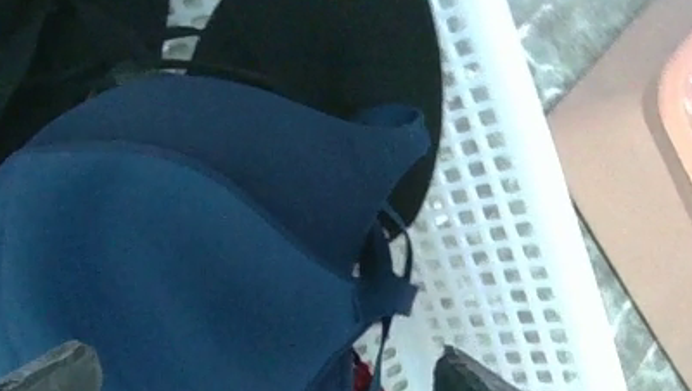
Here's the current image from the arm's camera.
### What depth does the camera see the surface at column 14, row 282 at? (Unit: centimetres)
22 cm

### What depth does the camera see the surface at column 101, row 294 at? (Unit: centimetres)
24 cm

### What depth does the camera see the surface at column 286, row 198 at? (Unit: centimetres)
27 cm

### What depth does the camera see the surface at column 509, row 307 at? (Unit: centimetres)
36 cm

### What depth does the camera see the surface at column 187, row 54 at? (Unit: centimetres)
34 cm

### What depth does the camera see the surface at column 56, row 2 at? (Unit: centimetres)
26 cm

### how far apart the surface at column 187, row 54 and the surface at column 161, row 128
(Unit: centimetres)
10 cm

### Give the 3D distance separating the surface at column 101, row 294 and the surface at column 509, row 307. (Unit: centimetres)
20 cm

